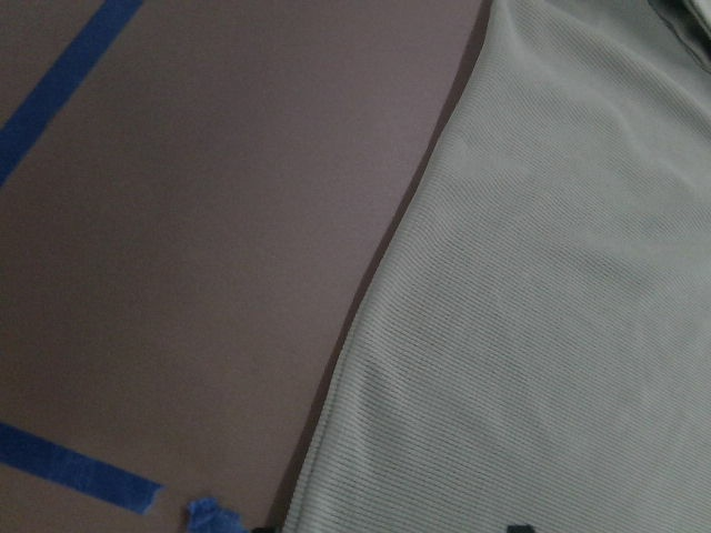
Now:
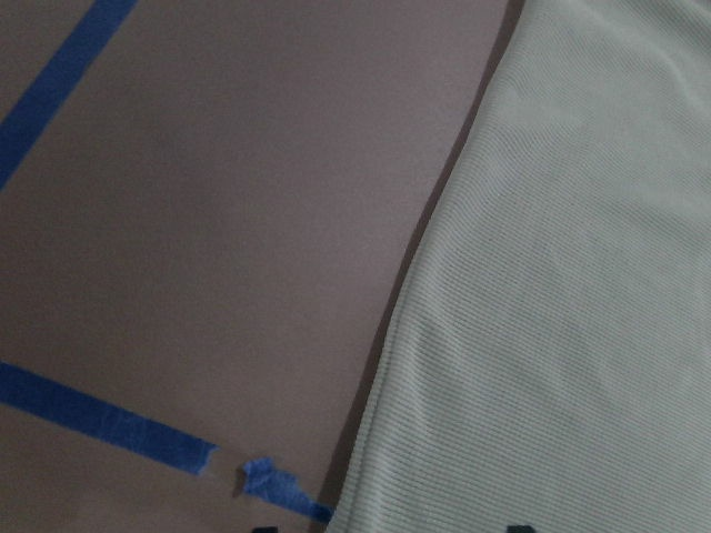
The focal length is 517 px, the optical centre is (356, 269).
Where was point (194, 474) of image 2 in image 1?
[140, 513]
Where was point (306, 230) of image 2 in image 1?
[257, 277]
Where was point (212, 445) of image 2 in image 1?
[158, 485]
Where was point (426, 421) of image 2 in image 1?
[368, 460]
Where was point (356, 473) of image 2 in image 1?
[297, 511]
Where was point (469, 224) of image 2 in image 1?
[416, 271]
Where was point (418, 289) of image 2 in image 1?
[364, 333]
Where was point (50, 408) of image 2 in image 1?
[1, 450]
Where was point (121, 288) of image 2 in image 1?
[74, 334]
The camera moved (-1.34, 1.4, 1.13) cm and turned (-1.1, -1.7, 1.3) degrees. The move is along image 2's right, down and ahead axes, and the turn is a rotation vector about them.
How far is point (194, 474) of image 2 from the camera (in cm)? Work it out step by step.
Same point in image 1: (140, 513)
Lens distortion: small
Corrected for the turn = (140, 513) rotated by (1.1, 1.7, -1.3) degrees = (165, 503)
Disparity in x = 165 - 194 = -29 px
Pixels from centre = 165 - 356 = -191 px
Depth = (focal length · move right - pixels from centre · move ahead) / disparity = (517 · (-1.34) - (-191) · 1.13) / (-29) = (-692.78 - (-215.83)) / (-29) = -476.95 / (-29) = 16.4 cm
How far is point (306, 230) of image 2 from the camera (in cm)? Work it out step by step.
Same point in image 1: (257, 277)
Lens distortion: small
Corrected for the turn = (257, 277) rotated by (1.1, 1.7, -1.3) degrees = (273, 269)
Disparity in y = 269 - 230 = 39 px
Pixels from centre = 269 - 269 = 0 px
Depth = (focal length · move down - pixels from centre · move ahead) / disparity = (517 · 1.4 - 0 · 1.13) / 39 = (723.8 - 0) / 39 = 723.8 / 39 = 18.6 cm
